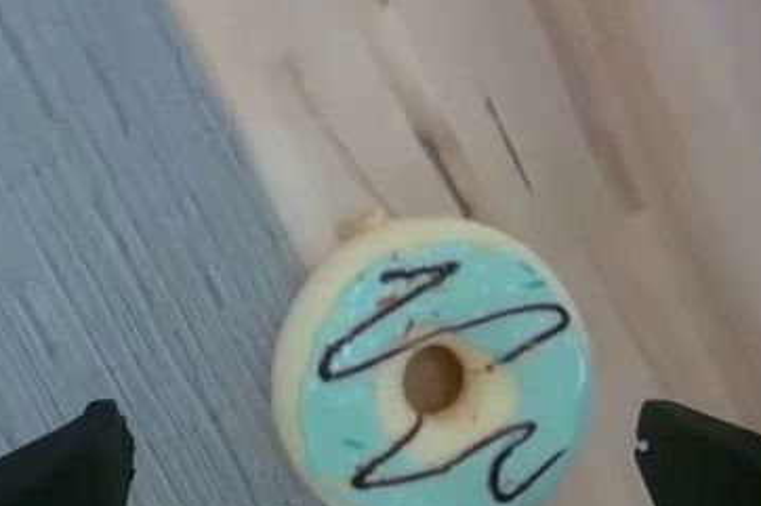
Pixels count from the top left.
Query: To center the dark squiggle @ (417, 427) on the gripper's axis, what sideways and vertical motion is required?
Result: right: 1.2 centimeters; down: 3.0 centimeters
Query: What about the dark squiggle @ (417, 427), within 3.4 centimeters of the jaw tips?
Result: nope
